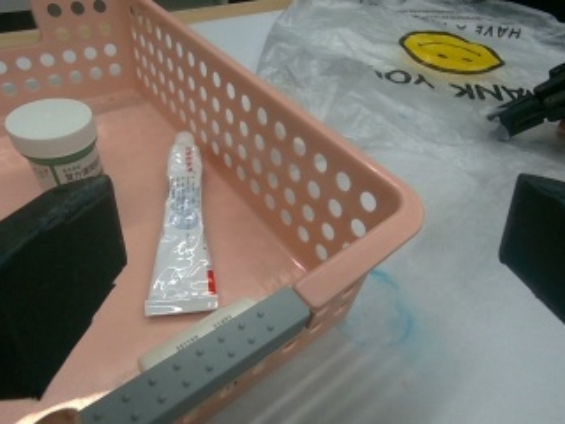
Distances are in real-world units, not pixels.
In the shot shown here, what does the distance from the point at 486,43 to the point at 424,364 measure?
460mm

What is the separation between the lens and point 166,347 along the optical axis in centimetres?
14.7

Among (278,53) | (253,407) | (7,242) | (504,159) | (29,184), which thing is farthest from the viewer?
(278,53)

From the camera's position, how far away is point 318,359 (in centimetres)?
18.0

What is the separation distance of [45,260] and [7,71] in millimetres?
279

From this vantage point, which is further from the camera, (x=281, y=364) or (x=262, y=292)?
(x=262, y=292)

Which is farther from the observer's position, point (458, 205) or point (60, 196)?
point (458, 205)

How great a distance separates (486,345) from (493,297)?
0.03 meters

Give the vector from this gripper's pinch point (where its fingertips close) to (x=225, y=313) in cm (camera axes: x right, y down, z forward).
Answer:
(-3.2, 4.7, 5.2)

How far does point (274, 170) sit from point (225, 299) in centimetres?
7.2

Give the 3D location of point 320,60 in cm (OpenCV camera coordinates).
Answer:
(4.0, -15.9, 40.2)

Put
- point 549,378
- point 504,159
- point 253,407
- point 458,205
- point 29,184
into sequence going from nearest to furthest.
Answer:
1. point 253,407
2. point 549,378
3. point 29,184
4. point 458,205
5. point 504,159

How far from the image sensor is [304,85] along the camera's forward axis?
36.7 cm

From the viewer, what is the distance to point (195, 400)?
0.292 feet

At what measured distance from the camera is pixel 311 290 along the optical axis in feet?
0.36

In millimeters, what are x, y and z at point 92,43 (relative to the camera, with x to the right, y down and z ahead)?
(-144, -128, 293)

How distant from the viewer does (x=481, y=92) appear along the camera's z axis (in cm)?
38.7

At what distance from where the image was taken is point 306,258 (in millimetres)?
210

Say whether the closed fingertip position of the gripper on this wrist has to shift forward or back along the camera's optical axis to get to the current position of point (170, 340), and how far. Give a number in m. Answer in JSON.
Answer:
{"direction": "forward", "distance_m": 0.043}

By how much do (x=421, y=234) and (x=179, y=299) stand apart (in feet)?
0.50

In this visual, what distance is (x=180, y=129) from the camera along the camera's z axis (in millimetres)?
284

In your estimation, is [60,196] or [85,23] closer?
[60,196]

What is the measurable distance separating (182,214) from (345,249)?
0.12 m

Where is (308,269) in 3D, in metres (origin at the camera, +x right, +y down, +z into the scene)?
(0.014, 0.032, 0.212)

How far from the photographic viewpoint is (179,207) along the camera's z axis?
0.718ft

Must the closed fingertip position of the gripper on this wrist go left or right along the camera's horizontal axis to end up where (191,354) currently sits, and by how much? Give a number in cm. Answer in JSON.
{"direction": "left", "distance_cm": 3.0}

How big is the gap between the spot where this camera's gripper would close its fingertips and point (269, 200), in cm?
11.5
